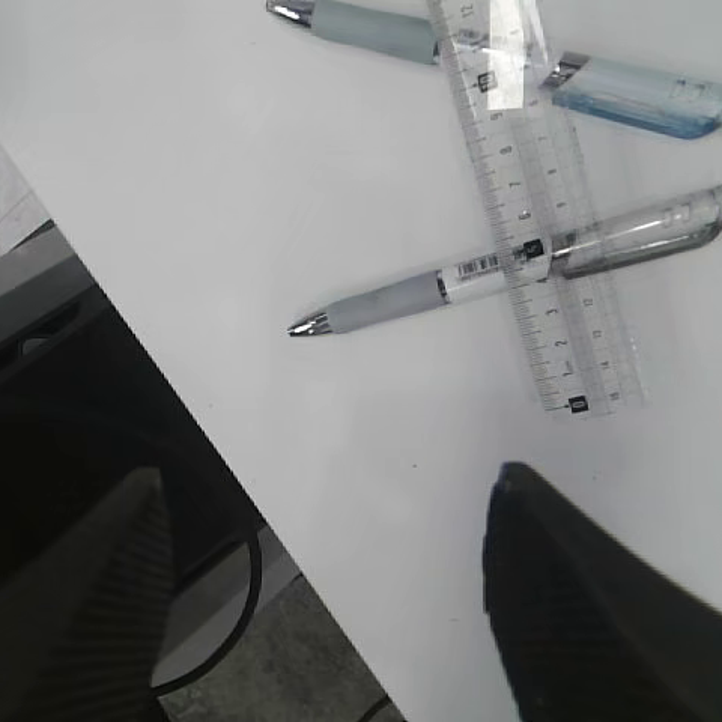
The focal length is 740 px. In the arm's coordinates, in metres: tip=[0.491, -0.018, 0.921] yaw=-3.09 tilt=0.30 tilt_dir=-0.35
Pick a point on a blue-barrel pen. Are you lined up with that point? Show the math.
Blue-barrel pen: pixel (644, 97)
Spot straight below the gripper: (422, 298)
Gap right in the image ~ 0.058 m
Gap up in the image ~ 0.060 m
Image right, in the arm's axes = (cos(yaw), sin(yaw)) = (cos(-3.09), sin(-3.09)) = (-0.999, -0.052)
Image up, in the arm's axes = (-sin(yaw), cos(yaw)) = (0.052, -0.999)
Move = gap right * image right + gap up * image up = 0.058 * (-0.999, -0.052) + 0.060 * (0.052, -0.999) = (-0.055, -0.063) m
Target = tip + move = (0.491, -0.018) + (-0.055, -0.063) = (0.436, -0.081) m
Distance to move = sqrt((-0.055)**2 + (-0.063)**2) = 0.084 m
Lined up (within 0.02 m)? 0.084 >= 0.02, so no
